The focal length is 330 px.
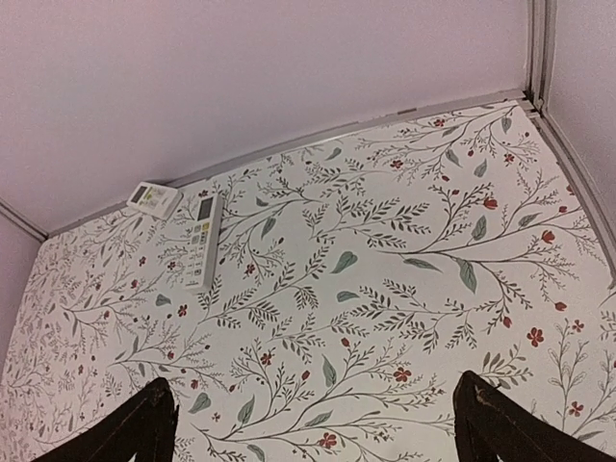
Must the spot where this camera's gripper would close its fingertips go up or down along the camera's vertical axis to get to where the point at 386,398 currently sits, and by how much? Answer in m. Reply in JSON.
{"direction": "down", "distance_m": 0.097}

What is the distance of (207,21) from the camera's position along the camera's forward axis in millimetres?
343

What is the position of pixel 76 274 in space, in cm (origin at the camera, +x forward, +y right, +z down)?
(54.0, -46.5, 9.1)

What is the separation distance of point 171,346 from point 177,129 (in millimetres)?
329

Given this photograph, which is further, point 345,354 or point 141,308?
point 141,308

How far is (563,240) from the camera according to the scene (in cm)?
26.5

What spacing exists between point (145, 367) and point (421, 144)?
1.508 ft

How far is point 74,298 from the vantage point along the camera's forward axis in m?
0.503

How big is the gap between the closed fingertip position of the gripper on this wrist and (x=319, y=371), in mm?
218

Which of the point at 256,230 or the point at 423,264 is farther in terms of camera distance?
the point at 256,230

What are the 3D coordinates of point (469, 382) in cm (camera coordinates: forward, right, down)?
(8.5, 4.9, 4.7)

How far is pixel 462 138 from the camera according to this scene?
1.244 feet

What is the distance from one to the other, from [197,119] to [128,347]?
35.4 cm

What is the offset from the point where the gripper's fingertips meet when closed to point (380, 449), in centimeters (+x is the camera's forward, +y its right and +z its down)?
(14.2, 6.0, 13.6)

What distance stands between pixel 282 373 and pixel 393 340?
11.4 cm

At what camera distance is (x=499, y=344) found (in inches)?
9.67

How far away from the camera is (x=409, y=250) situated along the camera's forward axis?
0.328m

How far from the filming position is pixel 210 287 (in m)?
0.393

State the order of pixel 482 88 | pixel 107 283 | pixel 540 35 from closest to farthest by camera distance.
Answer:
pixel 540 35 < pixel 482 88 < pixel 107 283

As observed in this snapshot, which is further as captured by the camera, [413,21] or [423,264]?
[413,21]

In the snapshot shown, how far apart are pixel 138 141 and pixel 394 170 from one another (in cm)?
42.1

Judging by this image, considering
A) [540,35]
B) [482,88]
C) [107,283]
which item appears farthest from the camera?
[107,283]

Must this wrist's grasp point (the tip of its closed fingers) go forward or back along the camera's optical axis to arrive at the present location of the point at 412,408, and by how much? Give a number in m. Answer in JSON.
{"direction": "forward", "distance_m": 0.152}

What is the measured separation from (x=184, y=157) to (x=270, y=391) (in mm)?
413

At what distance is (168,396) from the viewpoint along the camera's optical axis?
9.0 cm

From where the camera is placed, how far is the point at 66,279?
0.548m

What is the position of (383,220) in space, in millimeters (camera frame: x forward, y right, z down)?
(359, 82, -9)
